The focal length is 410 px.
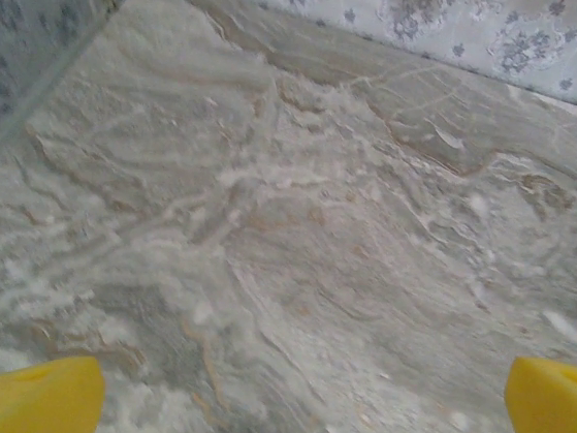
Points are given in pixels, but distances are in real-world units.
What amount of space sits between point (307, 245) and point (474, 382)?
146 mm

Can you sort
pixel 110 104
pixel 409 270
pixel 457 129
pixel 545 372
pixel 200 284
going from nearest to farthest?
pixel 545 372 < pixel 200 284 < pixel 409 270 < pixel 110 104 < pixel 457 129

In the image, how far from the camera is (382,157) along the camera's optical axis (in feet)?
1.136

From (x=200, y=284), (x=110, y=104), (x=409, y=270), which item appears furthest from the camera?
(x=110, y=104)

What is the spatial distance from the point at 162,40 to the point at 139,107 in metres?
0.085

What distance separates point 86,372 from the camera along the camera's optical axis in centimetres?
8.8

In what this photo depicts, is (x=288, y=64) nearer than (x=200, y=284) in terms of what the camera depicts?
No

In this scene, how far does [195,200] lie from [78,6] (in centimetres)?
27.6

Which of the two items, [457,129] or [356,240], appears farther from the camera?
[457,129]

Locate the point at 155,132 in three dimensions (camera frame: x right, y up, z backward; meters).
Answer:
(-0.106, 0.067, -0.327)

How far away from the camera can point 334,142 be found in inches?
13.66

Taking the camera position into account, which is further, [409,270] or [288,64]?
[288,64]

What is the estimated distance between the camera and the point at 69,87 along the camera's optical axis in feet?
1.112

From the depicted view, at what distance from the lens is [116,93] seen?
342mm

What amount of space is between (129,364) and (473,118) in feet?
1.177

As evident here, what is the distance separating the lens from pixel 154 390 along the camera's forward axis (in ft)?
0.775

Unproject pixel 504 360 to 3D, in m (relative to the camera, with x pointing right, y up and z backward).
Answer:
(0.149, -0.099, -0.272)

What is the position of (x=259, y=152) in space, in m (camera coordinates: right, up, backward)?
(-0.023, 0.052, -0.331)

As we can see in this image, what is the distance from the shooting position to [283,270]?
0.284 m

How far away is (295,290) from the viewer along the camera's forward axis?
27.7cm

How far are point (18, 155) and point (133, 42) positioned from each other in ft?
0.480

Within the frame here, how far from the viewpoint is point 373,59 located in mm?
407

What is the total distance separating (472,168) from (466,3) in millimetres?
156
